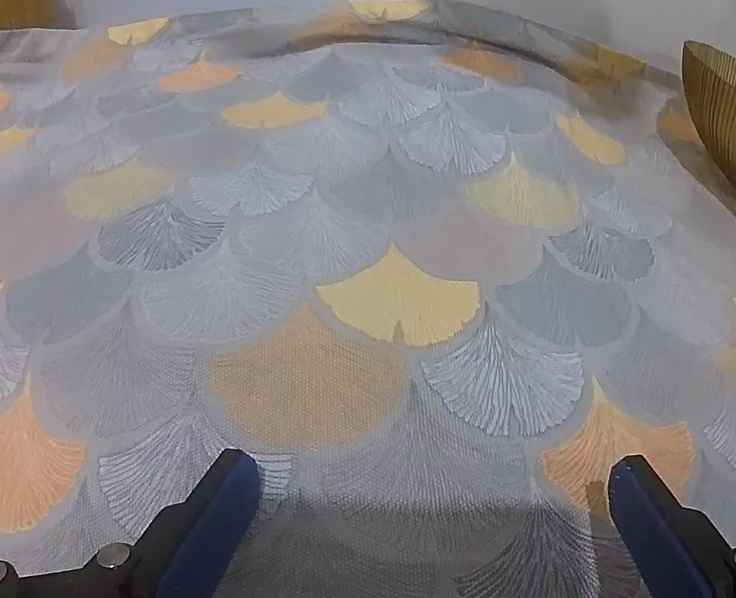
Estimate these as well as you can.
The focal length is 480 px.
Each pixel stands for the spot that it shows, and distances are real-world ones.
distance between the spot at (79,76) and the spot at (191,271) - 0.250 m
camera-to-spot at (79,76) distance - 0.283 m
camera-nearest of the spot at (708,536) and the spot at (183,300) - the spot at (708,536)
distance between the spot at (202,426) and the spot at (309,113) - 0.180 m
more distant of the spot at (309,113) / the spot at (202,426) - the spot at (309,113)
